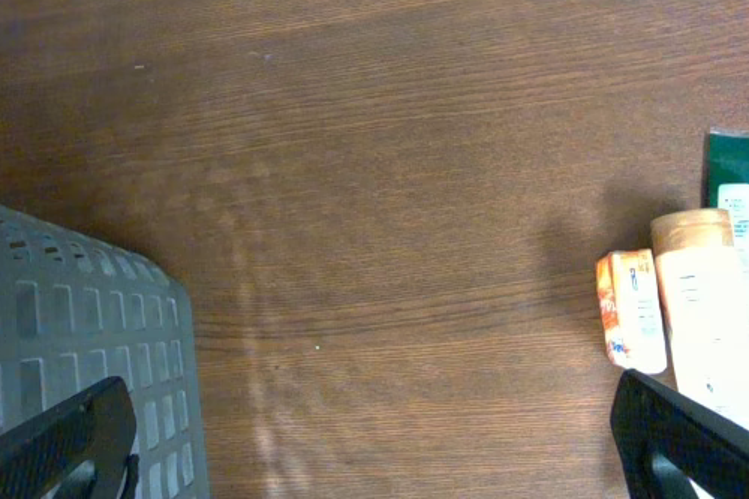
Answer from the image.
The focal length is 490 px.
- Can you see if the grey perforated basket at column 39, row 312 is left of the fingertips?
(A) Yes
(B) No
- A
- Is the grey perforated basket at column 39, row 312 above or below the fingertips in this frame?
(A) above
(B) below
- A
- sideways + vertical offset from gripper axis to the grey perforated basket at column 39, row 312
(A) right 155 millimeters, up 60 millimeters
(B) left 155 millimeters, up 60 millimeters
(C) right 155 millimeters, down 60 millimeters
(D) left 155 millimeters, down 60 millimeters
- D
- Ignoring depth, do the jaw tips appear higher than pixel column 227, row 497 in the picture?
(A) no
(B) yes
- B
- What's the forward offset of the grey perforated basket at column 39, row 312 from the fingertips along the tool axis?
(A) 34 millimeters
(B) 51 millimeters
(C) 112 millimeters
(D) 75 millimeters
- C
